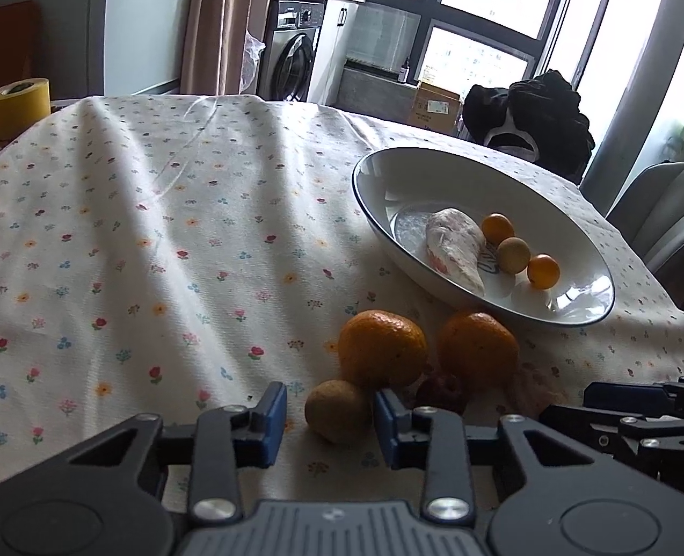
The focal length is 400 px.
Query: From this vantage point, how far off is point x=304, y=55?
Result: 1782 millimetres.
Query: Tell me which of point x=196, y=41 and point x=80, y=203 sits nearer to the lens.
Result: Point x=80, y=203.
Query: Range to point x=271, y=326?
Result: 198 millimetres.
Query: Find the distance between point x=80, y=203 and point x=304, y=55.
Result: 1876 millimetres.
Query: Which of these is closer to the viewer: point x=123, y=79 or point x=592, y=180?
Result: Point x=123, y=79.
